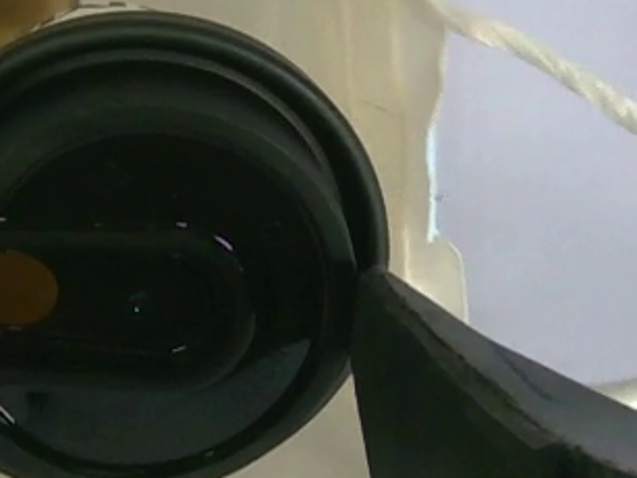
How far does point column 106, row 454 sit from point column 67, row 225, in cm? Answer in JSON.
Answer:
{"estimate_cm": 4.1}
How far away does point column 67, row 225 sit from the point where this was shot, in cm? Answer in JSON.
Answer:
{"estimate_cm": 13.5}
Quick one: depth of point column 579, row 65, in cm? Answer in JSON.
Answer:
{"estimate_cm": 71.2}
